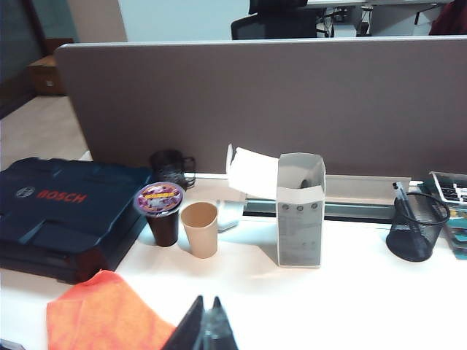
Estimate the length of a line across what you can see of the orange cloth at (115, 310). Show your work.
Real span: about 19.0 cm
Edge pixels: (46, 310), (153, 310)
Span in pixels = 153 - 46 = 107 px
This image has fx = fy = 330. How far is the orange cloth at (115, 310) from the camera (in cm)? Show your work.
Distance = focal length * real span / span in pixels = 330 * 19.0 / 107 = 58.6 cm
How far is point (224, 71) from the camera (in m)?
0.698
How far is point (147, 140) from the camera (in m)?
0.832
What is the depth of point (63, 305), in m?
0.581
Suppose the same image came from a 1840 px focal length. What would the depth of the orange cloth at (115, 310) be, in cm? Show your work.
Distance = focal length * real span / span in pixels = 1840 * 19.0 / 107 = 326.7 cm
